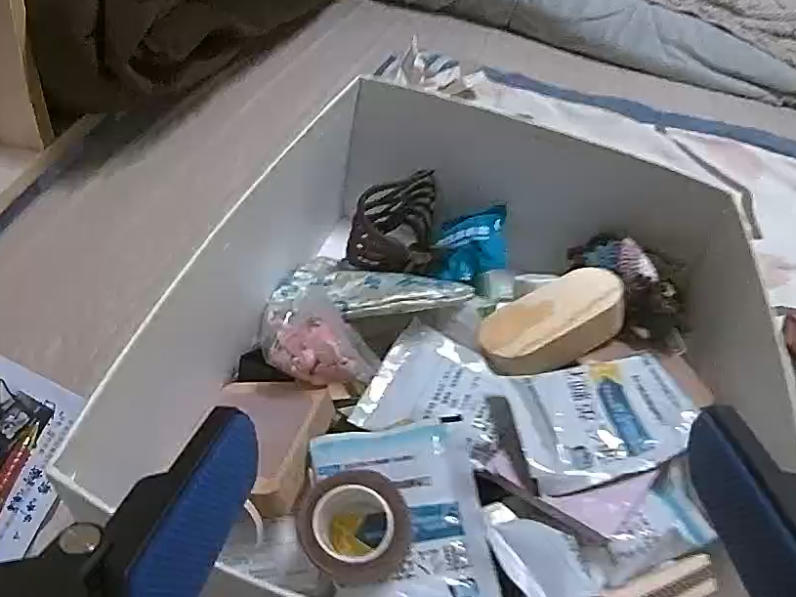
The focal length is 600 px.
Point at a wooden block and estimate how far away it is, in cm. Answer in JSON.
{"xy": [553, 320], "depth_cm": 31.3}
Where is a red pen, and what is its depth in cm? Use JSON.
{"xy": [1, 487], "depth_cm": 23.0}
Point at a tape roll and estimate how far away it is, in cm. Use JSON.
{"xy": [353, 526], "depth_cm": 21.3}
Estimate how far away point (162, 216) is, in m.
0.418
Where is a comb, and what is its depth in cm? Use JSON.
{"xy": [655, 594], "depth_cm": 20.5}
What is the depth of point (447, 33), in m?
0.790
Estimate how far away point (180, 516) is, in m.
0.082
